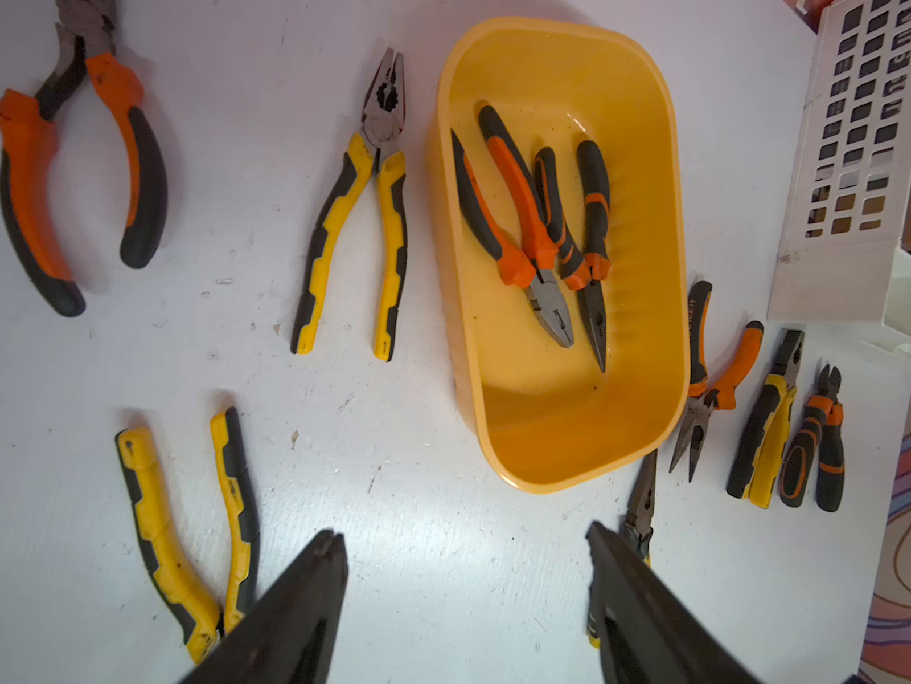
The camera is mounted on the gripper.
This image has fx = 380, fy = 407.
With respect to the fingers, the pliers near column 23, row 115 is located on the left.
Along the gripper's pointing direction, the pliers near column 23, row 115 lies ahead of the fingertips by 126 mm.
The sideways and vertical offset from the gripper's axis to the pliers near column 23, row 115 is 191 mm left and 93 mm up.
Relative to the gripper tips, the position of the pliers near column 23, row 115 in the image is higher.
